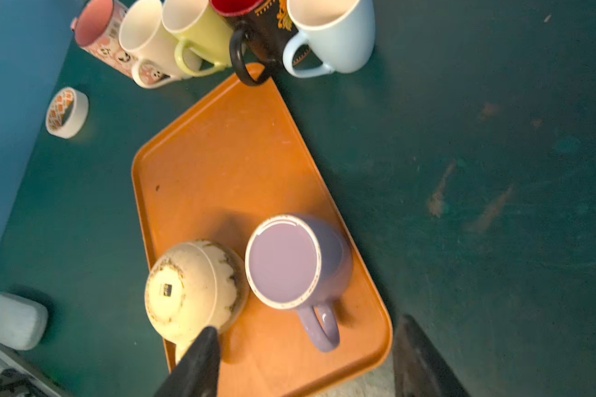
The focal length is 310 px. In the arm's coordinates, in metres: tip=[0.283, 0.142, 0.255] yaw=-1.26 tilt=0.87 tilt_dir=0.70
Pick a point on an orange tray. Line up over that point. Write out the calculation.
Orange tray: at (225, 171)
Going straight down, the gripper lands at: (388, 292)
Error right in the image: about -0.201 m
Error up in the image: about 0.142 m
Image right, in the arm's axes = (cos(yaw), sin(yaw)) = (cos(-1.26), sin(-1.26)) = (0.306, -0.952)
Image up, in the arm's axes = (-sin(yaw), cos(yaw)) = (0.952, 0.306)
Move = error right * image right + error up * image up = -0.201 * (0.306, -0.952) + 0.142 * (0.952, 0.306) = (0.074, 0.235) m
Goal = tip + move = (0.283, 0.142) + (0.074, 0.235) = (0.357, 0.377) m
Length of the move = sqrt(0.074^2 + 0.235^2) = 0.246 m
Already lined up (within 0.02 m)? 0.246 >= 0.02, so no
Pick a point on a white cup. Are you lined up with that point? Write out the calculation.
White cup: at (149, 44)
Going straight down, the gripper lands at: (388, 292)
Error right in the image: about -0.268 m
Error up in the image: about 0.291 m
Image right, in the arm's axes = (cos(yaw), sin(yaw)) = (cos(-1.26), sin(-1.26)) = (0.306, -0.952)
Image up, in the arm's axes = (-sin(yaw), cos(yaw)) = (0.952, 0.306)
Move = error right * image right + error up * image up = -0.268 * (0.306, -0.952) + 0.291 * (0.952, 0.306) = (0.195, 0.344) m
Goal = tip + move = (0.283, 0.142) + (0.195, 0.344) = (0.478, 0.486) m
Length of the move = sqrt(0.195^2 + 0.344^2) = 0.395 m
Lined up (within 0.02 m)? 0.395 >= 0.02, so no
